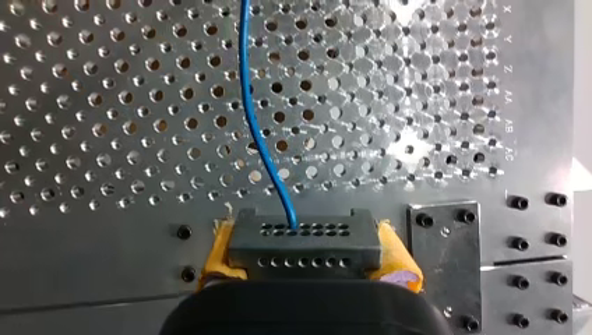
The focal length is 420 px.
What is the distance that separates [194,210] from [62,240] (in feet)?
0.30

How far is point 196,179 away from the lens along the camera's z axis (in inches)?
11.49

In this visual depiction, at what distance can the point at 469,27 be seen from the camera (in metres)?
0.29

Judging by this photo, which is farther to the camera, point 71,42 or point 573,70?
point 573,70

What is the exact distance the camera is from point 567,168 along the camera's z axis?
0.31 meters

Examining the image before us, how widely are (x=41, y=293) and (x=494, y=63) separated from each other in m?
0.35

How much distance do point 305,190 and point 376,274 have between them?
18.7cm

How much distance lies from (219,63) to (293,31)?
0.178ft

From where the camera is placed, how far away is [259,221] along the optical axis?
12.5 centimetres

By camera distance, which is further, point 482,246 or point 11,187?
point 482,246

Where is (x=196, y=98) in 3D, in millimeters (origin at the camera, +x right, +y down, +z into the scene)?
(-68, -54, 283)

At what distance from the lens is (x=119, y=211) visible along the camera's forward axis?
29.0 cm

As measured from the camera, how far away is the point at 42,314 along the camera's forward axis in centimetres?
29.5

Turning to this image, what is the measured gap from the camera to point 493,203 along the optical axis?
30.8 cm

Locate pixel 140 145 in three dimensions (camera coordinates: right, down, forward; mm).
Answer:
(-106, -23, 285)

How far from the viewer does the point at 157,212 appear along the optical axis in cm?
29.2

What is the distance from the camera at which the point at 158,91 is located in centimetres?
28.5

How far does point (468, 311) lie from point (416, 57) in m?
0.19

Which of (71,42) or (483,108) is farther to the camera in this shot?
(483,108)

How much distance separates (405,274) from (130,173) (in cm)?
22.8

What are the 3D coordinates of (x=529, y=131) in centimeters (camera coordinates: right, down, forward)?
(16.6, -3.4, 30.3)
